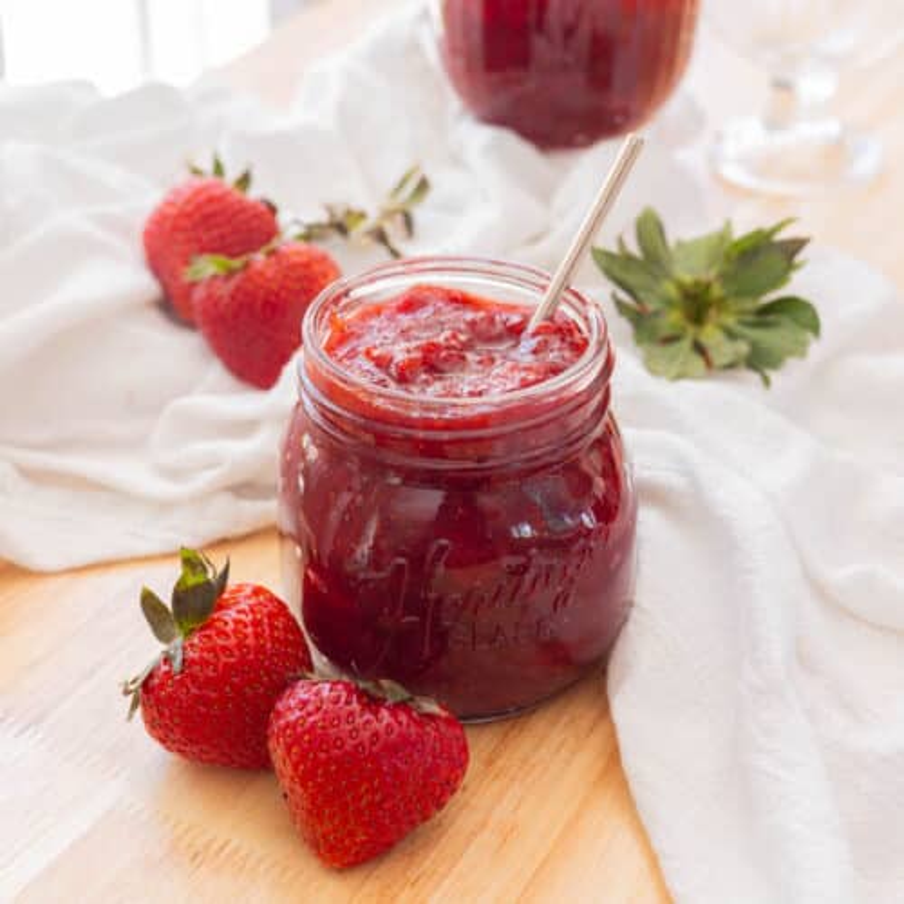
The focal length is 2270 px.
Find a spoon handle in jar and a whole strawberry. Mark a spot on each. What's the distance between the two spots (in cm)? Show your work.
Spoon handle in jar: at (588, 226), depth ≈ 52.2 cm
Whole strawberry: at (216, 666), depth ≈ 50.3 cm
Gap in the image plane ≈ 13.0 cm
Depth gap = 52.2 − 50.3 = 1.9 cm
Straight-line distance = √(gap in the image plane² + depth gap²) = √(13.0² + 1.9²) = 13.1 cm
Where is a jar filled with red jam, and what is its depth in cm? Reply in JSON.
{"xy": [456, 487], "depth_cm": 50.7}
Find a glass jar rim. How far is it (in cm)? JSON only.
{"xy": [472, 270], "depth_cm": 55.8}
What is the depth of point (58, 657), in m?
0.554
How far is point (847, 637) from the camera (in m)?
0.558
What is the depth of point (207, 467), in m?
0.613
